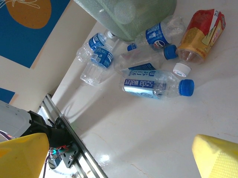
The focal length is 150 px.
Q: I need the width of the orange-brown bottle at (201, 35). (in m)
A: 0.056 metres
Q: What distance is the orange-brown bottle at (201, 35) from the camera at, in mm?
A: Close to 270 millimetres.
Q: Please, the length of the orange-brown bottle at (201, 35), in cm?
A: That's around 13.5 centimetres.
